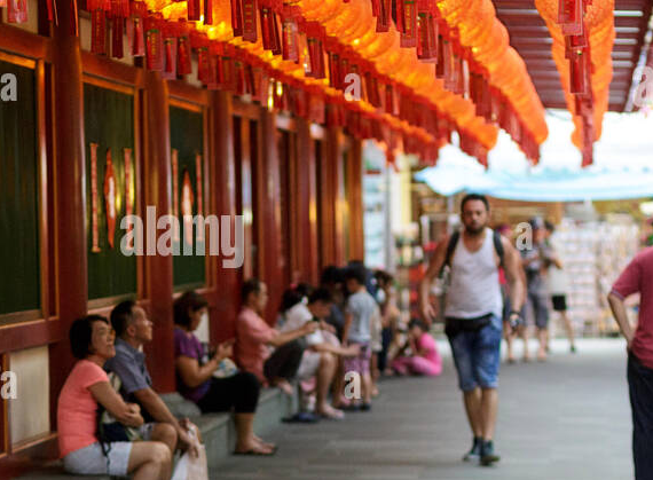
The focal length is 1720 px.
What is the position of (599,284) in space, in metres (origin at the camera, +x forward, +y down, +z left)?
(29.67, 0.76, -4.61)

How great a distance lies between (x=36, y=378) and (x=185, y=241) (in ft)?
15.6

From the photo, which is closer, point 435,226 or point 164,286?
point 164,286

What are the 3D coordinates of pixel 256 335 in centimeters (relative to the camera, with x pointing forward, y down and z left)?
(1505, 83, 62)

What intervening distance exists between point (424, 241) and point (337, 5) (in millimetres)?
21768

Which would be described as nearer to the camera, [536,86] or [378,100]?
[378,100]

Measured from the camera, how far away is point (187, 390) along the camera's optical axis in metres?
13.3

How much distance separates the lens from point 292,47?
9.33 meters

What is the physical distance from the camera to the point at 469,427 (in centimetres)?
1560

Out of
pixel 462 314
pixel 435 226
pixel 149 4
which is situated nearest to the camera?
pixel 149 4

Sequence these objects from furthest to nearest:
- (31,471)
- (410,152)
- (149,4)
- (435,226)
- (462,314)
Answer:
(435,226) > (410,152) > (462,314) > (31,471) > (149,4)

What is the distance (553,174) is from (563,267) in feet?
23.2

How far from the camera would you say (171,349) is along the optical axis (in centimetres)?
1382

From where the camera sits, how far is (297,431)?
1538 centimetres

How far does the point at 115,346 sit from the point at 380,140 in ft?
30.3

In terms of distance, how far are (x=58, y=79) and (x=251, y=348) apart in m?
4.91

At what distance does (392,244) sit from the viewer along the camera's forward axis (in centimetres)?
3087

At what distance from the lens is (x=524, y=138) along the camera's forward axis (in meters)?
20.4

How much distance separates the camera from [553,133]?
77.6 ft

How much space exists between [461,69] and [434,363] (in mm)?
10750

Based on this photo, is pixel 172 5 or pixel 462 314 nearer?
pixel 172 5

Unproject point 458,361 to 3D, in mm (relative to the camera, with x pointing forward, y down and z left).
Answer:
(12895, 903, -979)

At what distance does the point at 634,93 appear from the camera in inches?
888
